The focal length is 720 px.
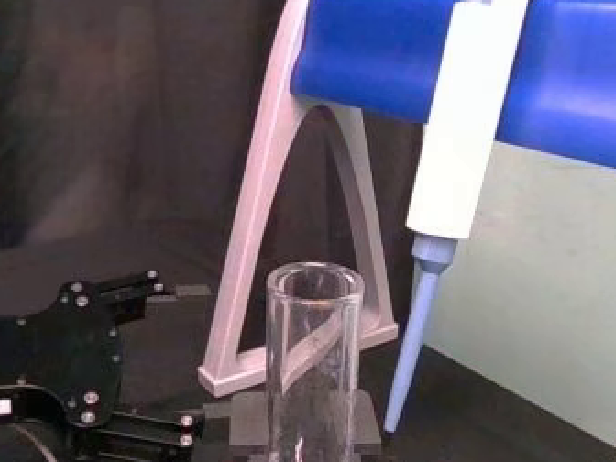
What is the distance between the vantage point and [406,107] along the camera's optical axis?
0.389m

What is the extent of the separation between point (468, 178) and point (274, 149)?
0.588ft

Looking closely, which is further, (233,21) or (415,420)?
(233,21)

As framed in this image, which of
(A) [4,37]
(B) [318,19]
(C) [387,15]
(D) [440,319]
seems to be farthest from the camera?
(D) [440,319]

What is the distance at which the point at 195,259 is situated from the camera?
729 mm

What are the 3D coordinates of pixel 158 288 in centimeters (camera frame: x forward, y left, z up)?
(37.2, 7.8, -3.0)

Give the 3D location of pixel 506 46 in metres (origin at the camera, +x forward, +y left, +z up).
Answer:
(0.311, -0.084, 0.079)

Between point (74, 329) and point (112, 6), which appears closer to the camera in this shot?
point (74, 329)

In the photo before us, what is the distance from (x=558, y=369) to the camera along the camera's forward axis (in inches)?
34.33

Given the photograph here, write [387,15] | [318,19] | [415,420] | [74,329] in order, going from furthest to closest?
[415,420]
[318,19]
[387,15]
[74,329]

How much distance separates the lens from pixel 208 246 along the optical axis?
0.762 metres

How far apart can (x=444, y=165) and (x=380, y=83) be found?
9.8 centimetres

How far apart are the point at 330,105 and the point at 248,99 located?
0.349m

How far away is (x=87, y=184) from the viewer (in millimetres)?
771

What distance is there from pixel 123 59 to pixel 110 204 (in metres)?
0.164

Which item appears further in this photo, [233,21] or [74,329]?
[233,21]

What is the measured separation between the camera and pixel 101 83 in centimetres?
73.7

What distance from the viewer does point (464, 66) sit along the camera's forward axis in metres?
0.311

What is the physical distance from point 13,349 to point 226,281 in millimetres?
202

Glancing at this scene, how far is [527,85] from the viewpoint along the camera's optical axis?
0.324 m

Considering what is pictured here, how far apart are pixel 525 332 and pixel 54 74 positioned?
0.616 m

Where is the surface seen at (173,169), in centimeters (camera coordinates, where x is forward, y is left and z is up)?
(81.8, 15.5, 7.1)

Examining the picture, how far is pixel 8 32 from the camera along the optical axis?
0.665 metres
